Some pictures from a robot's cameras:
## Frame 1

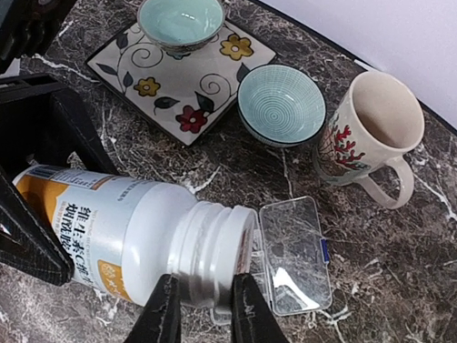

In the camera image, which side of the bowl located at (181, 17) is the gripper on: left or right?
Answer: right
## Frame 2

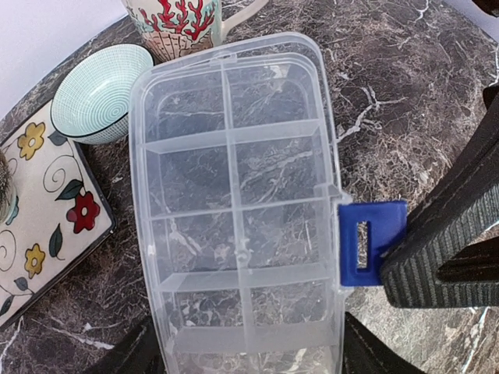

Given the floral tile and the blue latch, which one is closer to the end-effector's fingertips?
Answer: blue latch
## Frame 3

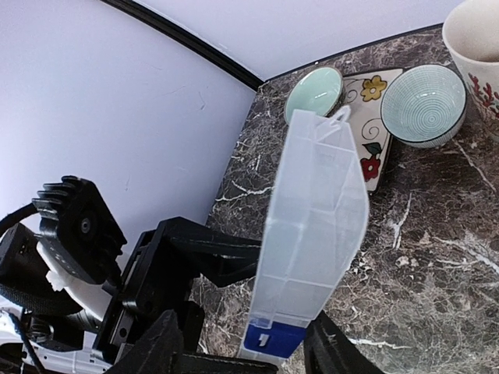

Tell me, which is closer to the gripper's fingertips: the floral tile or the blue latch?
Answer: blue latch
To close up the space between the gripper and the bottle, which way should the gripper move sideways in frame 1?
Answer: left
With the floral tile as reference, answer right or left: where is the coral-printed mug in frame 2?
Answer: right
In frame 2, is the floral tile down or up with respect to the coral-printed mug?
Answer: down
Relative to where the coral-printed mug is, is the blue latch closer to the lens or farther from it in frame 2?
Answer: closer
